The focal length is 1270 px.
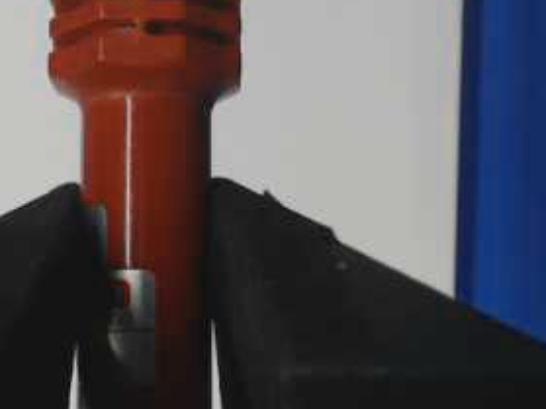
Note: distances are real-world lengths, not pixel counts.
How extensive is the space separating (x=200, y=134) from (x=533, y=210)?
0.24 metres

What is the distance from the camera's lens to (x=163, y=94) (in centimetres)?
14.9

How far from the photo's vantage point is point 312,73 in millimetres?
358

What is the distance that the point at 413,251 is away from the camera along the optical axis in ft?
1.20

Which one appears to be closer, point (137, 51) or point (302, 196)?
point (137, 51)

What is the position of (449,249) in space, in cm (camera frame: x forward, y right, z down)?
(36.9, 5.0, 1.3)

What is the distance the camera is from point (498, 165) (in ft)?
1.22

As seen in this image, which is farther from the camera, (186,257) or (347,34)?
(347,34)

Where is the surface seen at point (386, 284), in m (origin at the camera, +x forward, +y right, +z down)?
(0.107, 0.009, 0.007)

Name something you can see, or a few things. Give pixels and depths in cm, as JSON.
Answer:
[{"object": "soldering iron", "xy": [145, 45], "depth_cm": 14.6}]

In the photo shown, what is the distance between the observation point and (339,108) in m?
0.36

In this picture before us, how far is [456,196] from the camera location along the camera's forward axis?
0.37 m

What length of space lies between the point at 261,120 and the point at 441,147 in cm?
5.3

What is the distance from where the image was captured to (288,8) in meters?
0.35

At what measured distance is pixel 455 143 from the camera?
368 millimetres

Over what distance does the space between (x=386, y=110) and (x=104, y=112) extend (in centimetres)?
22.0

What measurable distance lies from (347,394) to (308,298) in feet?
0.07

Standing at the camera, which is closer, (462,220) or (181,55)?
(181,55)
